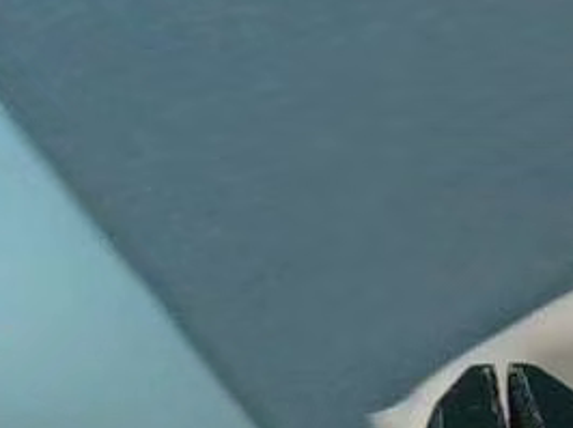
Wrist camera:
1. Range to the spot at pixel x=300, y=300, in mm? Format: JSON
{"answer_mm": 428}
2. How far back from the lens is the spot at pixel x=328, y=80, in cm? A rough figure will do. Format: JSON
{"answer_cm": 37}
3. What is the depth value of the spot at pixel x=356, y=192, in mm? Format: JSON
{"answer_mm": 402}
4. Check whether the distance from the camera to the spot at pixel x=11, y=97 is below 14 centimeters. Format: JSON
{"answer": false}
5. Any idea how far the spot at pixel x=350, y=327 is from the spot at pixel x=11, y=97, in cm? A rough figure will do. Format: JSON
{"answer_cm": 20}
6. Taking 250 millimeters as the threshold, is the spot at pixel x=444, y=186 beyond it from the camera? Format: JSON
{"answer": true}
